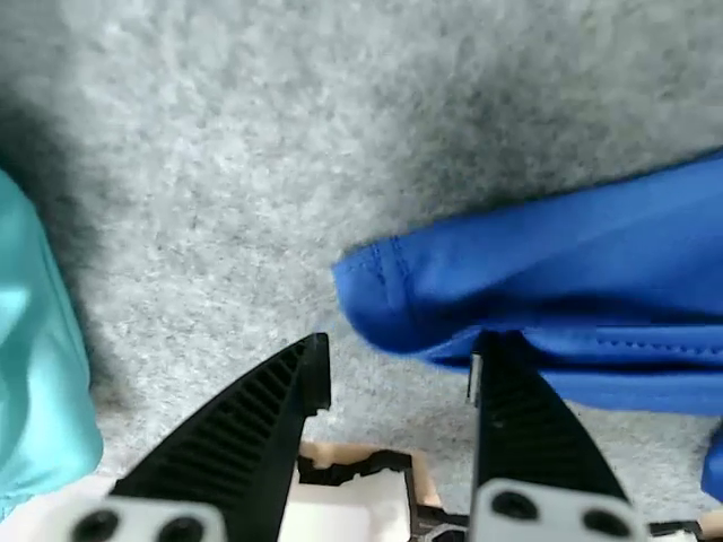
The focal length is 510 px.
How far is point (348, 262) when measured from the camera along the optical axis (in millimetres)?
138

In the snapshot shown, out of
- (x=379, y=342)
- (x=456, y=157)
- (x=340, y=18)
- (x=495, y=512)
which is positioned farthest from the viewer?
(x=379, y=342)

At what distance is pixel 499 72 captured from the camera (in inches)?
4.06

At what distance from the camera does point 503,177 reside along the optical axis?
0.120 m

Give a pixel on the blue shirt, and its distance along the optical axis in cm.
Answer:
(542, 283), 13.7 cm

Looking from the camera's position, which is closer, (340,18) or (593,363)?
(340,18)

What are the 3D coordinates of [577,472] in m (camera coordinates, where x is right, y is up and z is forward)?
(0.037, -0.033, 0.083)

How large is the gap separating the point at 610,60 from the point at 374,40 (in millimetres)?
46

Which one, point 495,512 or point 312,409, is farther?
point 312,409

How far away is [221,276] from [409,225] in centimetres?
5.5

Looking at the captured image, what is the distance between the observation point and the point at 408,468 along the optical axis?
22.9 centimetres

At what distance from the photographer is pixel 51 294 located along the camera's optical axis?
0.473ft

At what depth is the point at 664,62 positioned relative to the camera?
0.331ft

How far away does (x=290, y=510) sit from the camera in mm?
188

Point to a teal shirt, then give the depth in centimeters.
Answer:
(35, 373), 15.5 centimeters

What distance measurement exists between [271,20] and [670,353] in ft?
0.441

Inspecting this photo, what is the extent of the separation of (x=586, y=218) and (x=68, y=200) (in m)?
0.127

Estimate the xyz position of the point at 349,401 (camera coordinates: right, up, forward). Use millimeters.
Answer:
(0, -50, 188)

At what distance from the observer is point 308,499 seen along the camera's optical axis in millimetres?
192
